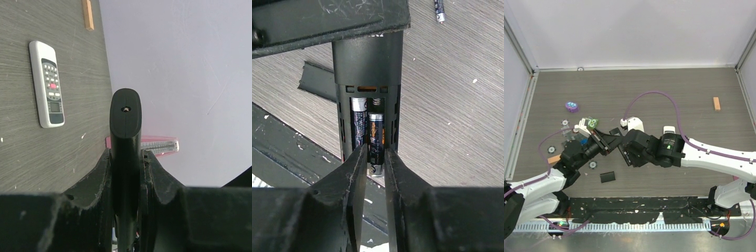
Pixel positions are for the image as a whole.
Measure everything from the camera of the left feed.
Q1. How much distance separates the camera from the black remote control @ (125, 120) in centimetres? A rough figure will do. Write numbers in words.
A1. ten centimetres

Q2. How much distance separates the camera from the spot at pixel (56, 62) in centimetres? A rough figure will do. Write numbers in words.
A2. forty-two centimetres

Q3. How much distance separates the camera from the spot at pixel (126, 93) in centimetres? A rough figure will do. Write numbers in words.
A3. eleven centimetres

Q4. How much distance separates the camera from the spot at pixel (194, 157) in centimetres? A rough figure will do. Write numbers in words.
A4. seventy-eight centimetres

